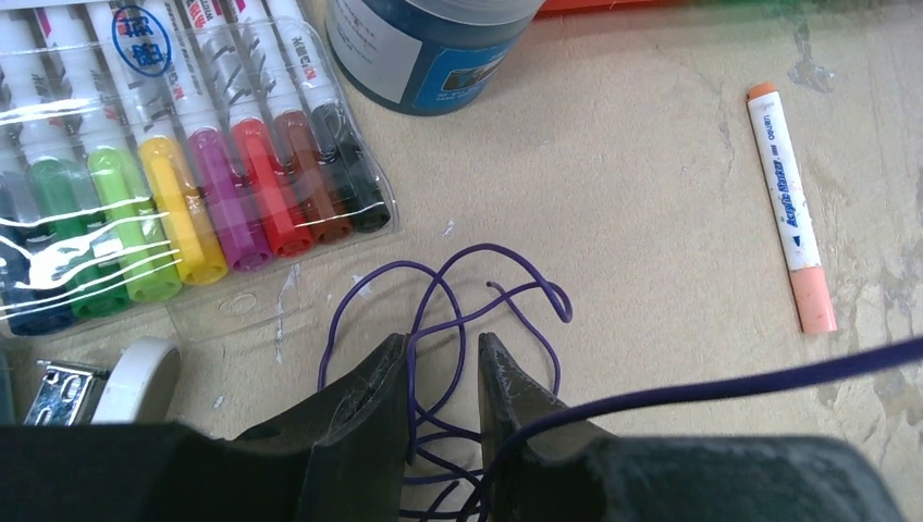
### If the end effector travels 1cm straight along where it's pointed, does it stop short of the marker pack? Reply YES or NO.
YES

### Please tell me the depth of the pen located at (148, 271) as seen from the camera.
about 12.2cm

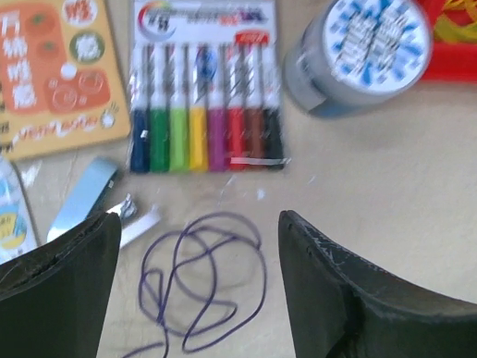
### If the end effector travels 30cm straight along where it's pointed, does it stop short of the marker pack located at (205, 75)? Reply YES or NO.
NO

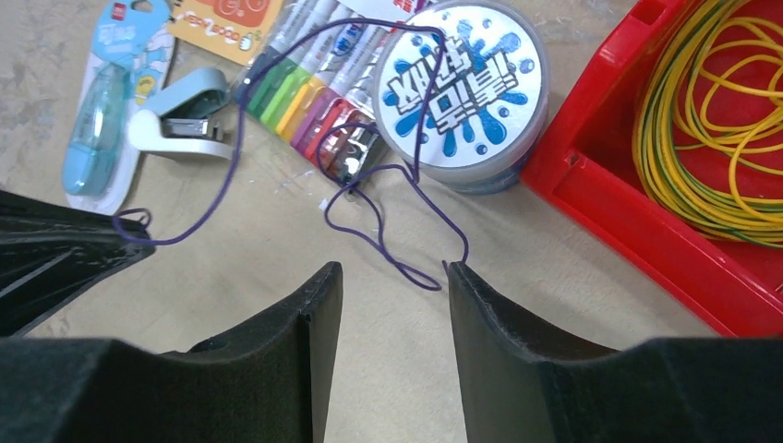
### If the end effector travels 6.2cm straight along where it's pointed, does it stop short of the round tin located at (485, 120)? Reply YES or NO.
NO

